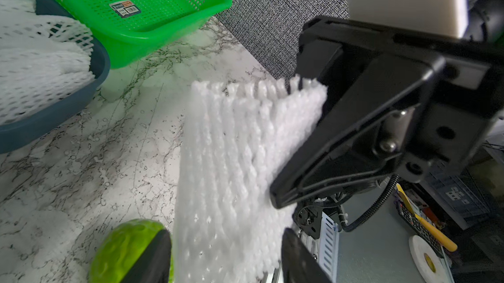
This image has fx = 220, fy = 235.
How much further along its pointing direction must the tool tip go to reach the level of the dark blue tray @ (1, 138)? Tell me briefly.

The dark blue tray @ (1, 138) is 9.2 cm ahead.

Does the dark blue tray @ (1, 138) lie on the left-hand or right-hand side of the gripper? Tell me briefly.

That's left.

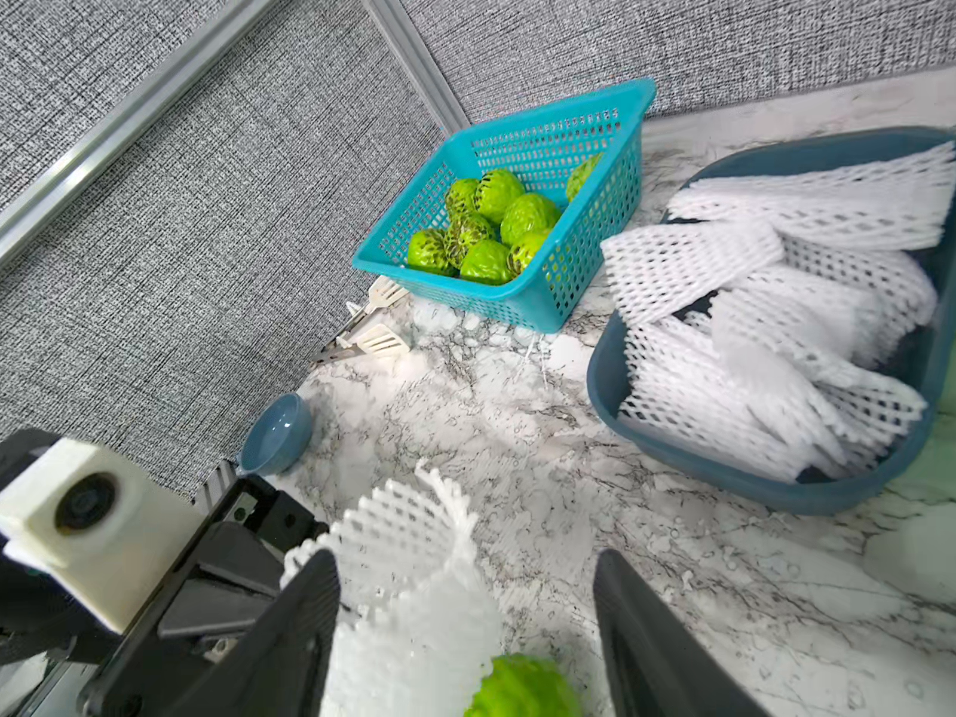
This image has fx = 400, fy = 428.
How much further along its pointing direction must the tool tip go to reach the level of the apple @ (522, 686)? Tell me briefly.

The apple @ (522, 686) is 5.5 cm ahead.

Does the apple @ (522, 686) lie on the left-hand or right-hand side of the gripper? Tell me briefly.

That's right.

